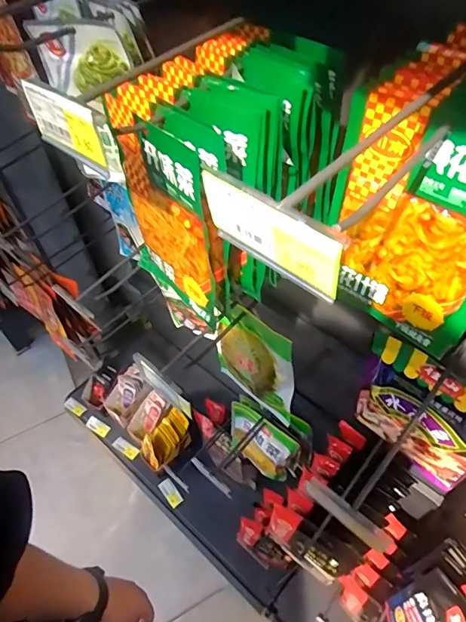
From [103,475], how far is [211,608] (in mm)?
551

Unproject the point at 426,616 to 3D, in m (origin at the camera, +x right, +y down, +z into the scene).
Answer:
(0.315, 0.497, 0.702)

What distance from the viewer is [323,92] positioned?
372 millimetres

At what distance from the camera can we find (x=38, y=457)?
1.65 metres

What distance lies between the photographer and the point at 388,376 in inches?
23.07

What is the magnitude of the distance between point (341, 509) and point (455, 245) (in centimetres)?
25.0

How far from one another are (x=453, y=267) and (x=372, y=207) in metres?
0.08

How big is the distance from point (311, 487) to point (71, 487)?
4.544ft

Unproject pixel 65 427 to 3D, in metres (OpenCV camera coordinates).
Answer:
(-0.644, 0.447, 1.653)

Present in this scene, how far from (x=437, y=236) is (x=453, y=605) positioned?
606 millimetres

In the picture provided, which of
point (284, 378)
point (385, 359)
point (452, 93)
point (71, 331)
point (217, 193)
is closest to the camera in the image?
point (217, 193)

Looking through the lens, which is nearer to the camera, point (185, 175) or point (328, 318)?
point (185, 175)

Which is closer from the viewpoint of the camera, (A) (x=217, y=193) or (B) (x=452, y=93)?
(A) (x=217, y=193)

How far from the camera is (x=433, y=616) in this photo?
685mm

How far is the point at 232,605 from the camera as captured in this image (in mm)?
1244

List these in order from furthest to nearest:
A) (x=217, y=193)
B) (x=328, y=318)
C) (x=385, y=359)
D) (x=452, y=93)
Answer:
1. (x=328, y=318)
2. (x=385, y=359)
3. (x=452, y=93)
4. (x=217, y=193)

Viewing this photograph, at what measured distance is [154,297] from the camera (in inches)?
75.14

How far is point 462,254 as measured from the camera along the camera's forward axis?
32.7 centimetres

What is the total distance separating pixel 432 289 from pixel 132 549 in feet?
4.32

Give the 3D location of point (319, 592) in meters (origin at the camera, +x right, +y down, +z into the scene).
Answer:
(0.218, 0.710, 1.089)

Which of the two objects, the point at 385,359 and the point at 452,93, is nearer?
the point at 452,93

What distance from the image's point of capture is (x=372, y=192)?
0.35 meters

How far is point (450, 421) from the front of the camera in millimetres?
544
